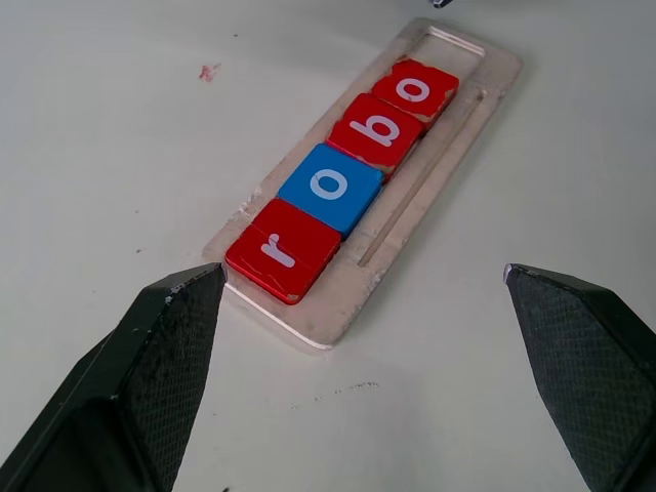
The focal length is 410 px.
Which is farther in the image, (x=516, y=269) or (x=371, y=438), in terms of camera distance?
(x=371, y=438)

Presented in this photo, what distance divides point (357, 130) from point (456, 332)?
91 mm

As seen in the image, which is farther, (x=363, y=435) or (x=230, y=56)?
(x=230, y=56)

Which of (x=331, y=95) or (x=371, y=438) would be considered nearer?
(x=371, y=438)

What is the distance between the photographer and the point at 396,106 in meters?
0.18

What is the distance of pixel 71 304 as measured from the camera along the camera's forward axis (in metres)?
0.15

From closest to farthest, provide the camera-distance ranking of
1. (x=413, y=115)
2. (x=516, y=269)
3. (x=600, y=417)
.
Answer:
(x=600, y=417) < (x=516, y=269) < (x=413, y=115)

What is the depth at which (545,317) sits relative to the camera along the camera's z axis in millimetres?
83

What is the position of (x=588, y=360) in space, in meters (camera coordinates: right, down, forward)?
(0.045, 0.020, 0.069)

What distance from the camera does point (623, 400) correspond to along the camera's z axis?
0.06 metres

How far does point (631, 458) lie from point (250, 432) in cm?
10.7

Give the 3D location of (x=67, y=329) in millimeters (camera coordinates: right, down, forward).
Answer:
(-93, 29, 142)

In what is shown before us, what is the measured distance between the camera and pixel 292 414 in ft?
0.45

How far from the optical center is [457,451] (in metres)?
0.13

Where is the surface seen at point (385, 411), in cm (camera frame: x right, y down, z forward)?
(2.0, 5.7, 13.9)

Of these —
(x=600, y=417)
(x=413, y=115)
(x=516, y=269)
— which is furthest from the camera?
(x=413, y=115)

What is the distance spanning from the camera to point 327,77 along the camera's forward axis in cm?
19.8

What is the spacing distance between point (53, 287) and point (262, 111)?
114 millimetres

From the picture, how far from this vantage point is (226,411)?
0.446ft

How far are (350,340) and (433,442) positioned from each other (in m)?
0.04

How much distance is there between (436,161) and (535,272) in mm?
96

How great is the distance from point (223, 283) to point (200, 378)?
2.5 centimetres

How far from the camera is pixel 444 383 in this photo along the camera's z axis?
5.63 inches
